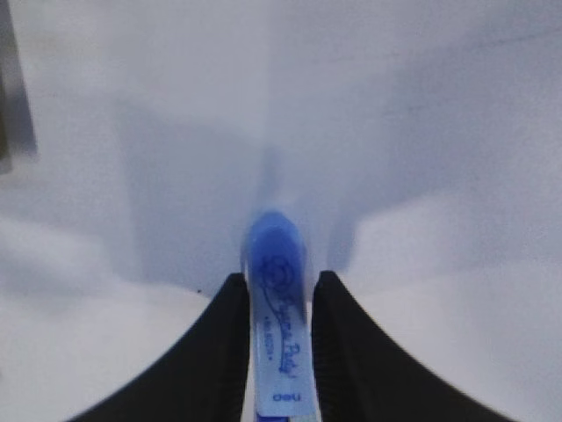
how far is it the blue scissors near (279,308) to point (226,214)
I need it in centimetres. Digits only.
2.8
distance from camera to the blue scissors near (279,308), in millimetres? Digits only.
110
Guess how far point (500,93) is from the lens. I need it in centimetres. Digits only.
10.3
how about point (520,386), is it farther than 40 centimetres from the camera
No
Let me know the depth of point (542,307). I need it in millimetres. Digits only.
130
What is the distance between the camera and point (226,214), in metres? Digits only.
0.112
